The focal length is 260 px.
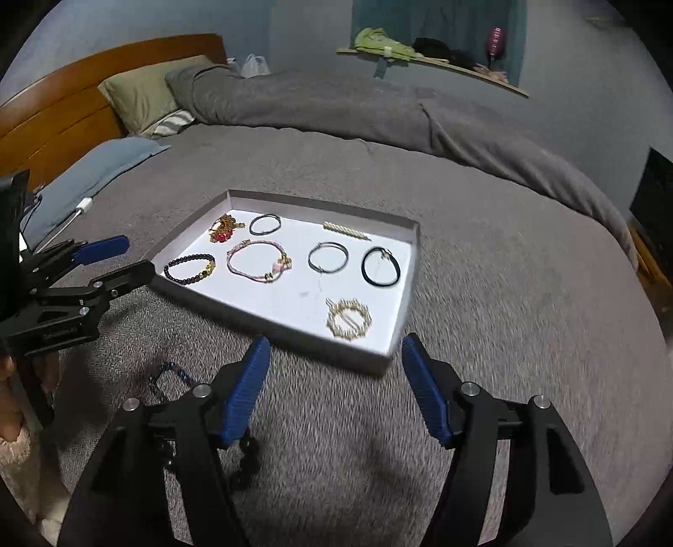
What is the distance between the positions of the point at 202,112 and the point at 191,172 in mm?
554

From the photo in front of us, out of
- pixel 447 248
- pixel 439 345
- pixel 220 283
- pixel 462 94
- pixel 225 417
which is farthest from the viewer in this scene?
pixel 462 94

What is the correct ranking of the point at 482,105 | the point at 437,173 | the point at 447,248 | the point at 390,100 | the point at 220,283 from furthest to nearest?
the point at 482,105, the point at 390,100, the point at 437,173, the point at 447,248, the point at 220,283

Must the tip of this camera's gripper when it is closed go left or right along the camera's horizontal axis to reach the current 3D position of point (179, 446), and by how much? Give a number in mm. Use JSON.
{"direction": "left", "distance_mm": 42}

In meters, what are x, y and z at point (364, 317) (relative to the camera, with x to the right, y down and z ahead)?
(0.029, 0.039, 0.243)

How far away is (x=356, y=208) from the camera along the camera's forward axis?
32.2cm

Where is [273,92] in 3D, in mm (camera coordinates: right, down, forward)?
(-231, -703, 794)

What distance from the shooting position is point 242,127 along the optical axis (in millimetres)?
753

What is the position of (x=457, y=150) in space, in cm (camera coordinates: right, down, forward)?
(31.9, -32.3, 55.7)

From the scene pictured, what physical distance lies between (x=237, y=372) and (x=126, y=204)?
569 millimetres

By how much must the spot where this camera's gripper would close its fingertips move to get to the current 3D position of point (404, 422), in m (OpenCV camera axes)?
(0.052, 0.074, 0.039)

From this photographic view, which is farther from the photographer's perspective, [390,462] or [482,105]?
[482,105]

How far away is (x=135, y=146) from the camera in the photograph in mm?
580

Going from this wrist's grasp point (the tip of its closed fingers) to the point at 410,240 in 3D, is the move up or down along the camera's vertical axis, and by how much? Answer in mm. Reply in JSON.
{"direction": "up", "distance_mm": 82}

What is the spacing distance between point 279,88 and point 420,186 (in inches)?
32.64

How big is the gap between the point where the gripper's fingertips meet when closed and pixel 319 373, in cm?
8.6

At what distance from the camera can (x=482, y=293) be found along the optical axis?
0.264m

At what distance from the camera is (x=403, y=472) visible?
0.138 metres

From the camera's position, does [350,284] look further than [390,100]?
No

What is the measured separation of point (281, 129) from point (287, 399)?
76.2 cm

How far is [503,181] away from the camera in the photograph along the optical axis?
519 mm

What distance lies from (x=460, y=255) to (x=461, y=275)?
42mm

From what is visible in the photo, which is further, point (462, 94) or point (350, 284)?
point (462, 94)

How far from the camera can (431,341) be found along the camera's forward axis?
0.221m

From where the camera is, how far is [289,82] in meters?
0.944

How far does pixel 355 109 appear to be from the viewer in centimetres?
63.8

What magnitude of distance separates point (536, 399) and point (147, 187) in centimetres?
69.5
